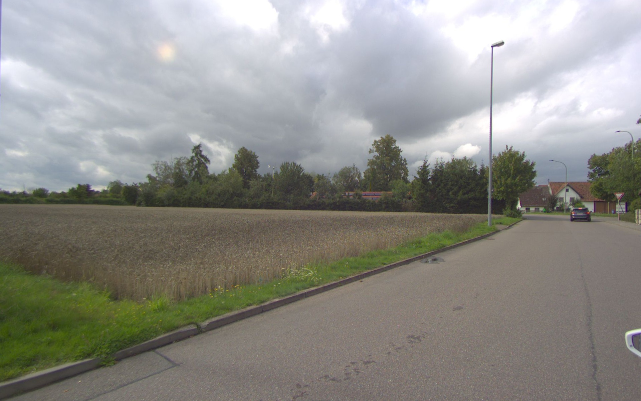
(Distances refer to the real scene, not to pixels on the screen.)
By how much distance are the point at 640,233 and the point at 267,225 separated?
2081cm

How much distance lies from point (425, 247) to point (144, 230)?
30.7 feet

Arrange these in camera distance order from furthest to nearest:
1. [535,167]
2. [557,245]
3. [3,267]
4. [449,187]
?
[449,187]
[535,167]
[557,245]
[3,267]

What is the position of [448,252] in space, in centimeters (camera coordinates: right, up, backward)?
(421, -159, -1104)

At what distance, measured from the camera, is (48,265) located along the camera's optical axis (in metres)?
6.80

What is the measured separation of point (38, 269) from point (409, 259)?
346 inches

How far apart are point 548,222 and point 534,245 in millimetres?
21591

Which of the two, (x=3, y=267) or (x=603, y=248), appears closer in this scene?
(x=3, y=267)

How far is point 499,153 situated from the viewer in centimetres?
4585

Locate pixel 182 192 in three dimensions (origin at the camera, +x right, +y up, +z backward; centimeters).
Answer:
(-3421, 239, -7977)

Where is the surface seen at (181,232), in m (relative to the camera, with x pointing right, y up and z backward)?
(-4.92, -0.97, -11.43)

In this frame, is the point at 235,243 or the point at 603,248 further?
the point at 603,248

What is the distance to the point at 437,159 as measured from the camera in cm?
5302

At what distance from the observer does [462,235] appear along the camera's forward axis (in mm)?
15386

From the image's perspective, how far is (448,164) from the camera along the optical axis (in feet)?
172

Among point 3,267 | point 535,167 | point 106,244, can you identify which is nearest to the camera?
point 3,267

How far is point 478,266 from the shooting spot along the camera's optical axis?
28.0 ft

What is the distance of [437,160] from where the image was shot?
53.1 m

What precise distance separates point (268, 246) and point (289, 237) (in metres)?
1.83

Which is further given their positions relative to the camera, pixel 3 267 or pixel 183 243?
pixel 183 243

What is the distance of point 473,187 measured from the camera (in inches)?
1963

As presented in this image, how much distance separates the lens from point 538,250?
452 inches

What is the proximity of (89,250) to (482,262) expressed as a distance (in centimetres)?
940
